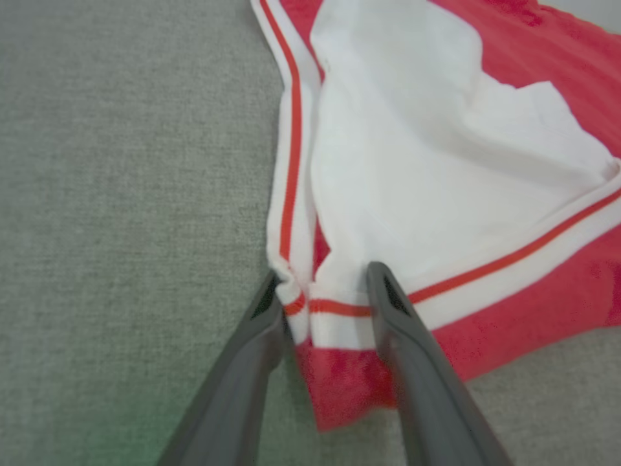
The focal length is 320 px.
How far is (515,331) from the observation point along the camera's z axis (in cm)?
10.0

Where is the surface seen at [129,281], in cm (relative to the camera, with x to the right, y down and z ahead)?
(-4.8, 1.3, 8.6)

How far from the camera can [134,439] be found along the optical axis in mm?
72

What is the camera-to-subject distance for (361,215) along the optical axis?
4.20 inches

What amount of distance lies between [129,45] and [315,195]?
10.0cm

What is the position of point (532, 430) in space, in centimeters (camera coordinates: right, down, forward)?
(6.4, 5.7, 9.0)

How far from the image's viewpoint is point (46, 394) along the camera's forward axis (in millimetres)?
73

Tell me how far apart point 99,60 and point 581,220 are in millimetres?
195

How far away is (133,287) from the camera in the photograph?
85 mm

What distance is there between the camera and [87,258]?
8.7cm

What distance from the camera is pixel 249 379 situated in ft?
0.21

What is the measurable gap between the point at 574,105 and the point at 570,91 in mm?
13

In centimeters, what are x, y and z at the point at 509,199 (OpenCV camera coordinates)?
(7.6, -1.3, 12.0)

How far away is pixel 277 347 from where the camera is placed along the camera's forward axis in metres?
0.08

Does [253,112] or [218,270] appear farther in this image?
[253,112]

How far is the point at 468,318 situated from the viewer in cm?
9.9

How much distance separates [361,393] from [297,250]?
4.4 centimetres

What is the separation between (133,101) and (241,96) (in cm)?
3.8

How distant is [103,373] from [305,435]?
5.2 centimetres

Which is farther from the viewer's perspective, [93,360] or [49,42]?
[49,42]

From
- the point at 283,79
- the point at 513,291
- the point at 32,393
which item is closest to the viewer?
the point at 32,393

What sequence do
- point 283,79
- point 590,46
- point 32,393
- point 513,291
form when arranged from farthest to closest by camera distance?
1. point 590,46
2. point 283,79
3. point 513,291
4. point 32,393

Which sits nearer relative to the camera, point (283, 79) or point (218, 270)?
point (218, 270)
